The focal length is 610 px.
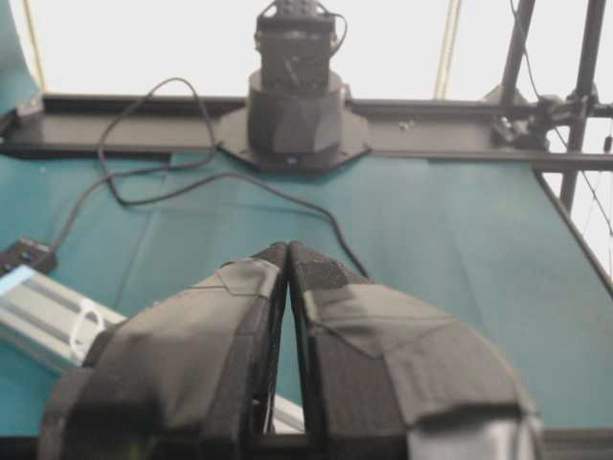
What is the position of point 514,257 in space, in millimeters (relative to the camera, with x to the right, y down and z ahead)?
(226, 31, 627)

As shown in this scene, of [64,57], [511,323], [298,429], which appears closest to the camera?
[298,429]

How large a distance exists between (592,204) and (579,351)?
0.350 meters

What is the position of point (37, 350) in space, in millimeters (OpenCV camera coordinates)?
(-205, 99, 487)

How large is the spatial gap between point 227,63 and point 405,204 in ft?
3.008

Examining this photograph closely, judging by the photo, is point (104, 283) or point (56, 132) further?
point (56, 132)

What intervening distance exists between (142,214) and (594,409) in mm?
479

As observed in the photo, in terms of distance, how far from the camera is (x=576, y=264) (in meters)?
0.620

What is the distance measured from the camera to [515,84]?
0.902 meters

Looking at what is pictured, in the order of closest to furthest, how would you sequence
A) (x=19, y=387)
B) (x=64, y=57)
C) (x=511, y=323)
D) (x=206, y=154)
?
(x=19, y=387) < (x=511, y=323) < (x=206, y=154) < (x=64, y=57)

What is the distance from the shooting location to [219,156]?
0.788m

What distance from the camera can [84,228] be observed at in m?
0.655

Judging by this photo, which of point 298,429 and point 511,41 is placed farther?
point 511,41

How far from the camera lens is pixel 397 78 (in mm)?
1536

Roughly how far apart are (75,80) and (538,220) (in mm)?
1201

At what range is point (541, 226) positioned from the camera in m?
0.676

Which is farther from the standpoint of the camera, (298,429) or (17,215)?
(17,215)

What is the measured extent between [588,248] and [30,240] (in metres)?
0.574

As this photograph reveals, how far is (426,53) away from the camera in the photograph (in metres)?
1.502

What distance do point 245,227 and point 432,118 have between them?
396mm

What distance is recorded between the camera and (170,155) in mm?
792

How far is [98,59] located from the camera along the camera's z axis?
146.7cm

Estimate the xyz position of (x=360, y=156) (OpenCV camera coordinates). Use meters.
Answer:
(0.085, -0.091, 0.786)
